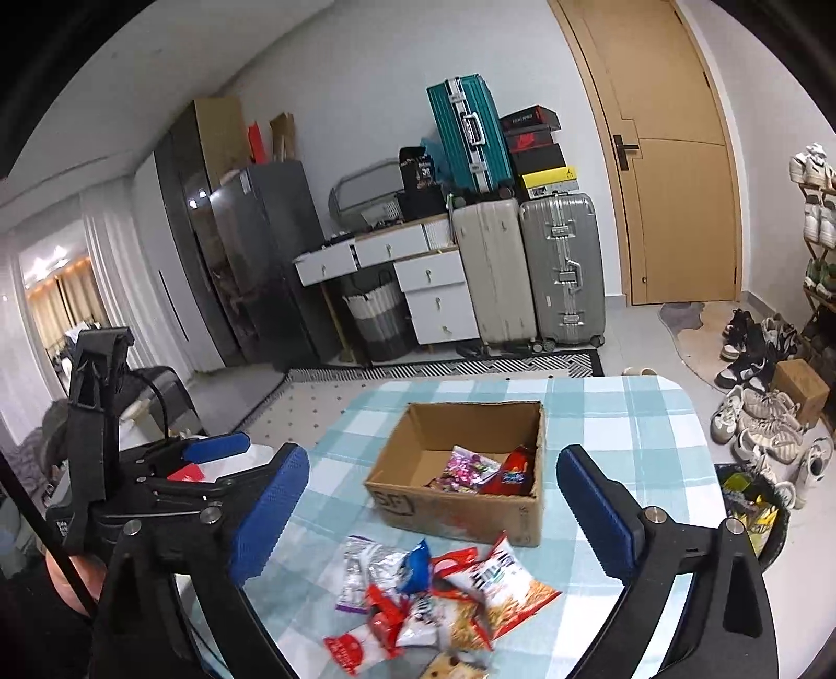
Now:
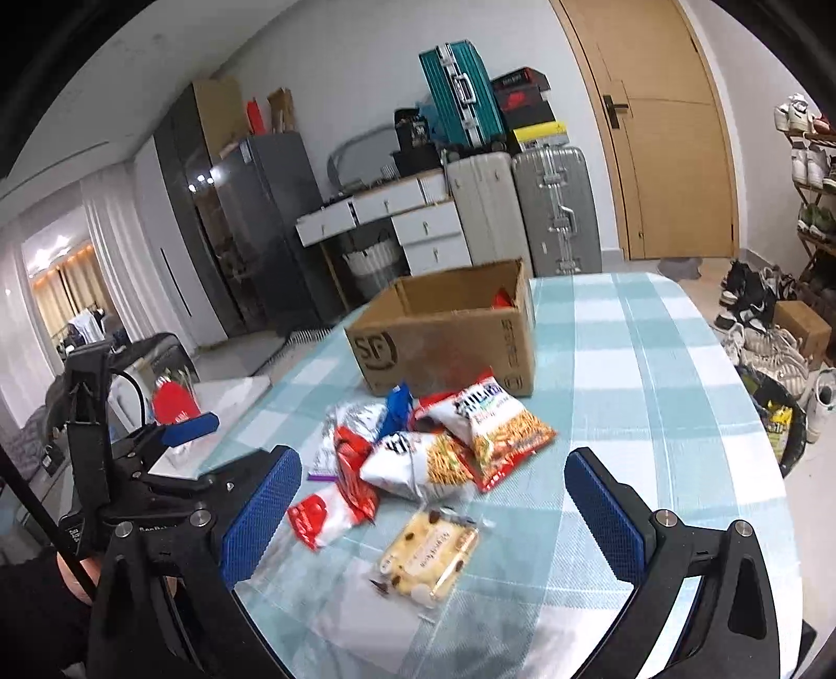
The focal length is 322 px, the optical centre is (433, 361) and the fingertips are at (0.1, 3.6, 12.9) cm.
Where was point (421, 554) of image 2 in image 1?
out of view
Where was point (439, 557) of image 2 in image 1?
out of view
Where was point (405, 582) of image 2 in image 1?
out of view
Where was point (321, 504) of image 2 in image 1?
[356, 643]
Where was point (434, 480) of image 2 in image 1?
[455, 645]
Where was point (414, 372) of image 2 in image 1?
[431, 524]
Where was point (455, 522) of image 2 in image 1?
[471, 665]
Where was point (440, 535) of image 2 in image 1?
[459, 675]
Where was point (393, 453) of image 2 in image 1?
[422, 622]
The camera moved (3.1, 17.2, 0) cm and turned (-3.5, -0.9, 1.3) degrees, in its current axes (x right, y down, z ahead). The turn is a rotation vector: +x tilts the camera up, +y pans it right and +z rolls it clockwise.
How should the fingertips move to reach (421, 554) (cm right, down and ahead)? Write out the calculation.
In image 1: out of view, so can't triangulate
Depth by eye ≈ 21.5 cm
Right of the camera ≈ -1.0 cm
Down from the camera ≈ 14.8 cm
From the fingertips = (right, down, depth) - fingertips = (-1.0, 14.8, 21.5) - (0.1, 3.6, 12.9) = (-1.1, 11.2, 8.6) cm
Between the fingers? no
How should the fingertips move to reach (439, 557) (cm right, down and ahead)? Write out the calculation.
In image 1: out of view, so can't triangulate
Depth by eye ≈ 21.0 cm
Right of the camera ≈ 0.4 cm
Down from the camera ≈ 14.8 cm
From the fingertips = (right, down, depth) - fingertips = (0.4, 14.8, 21.0) - (0.1, 3.6, 12.9) = (0.3, 11.2, 8.1) cm
Between the fingers? no
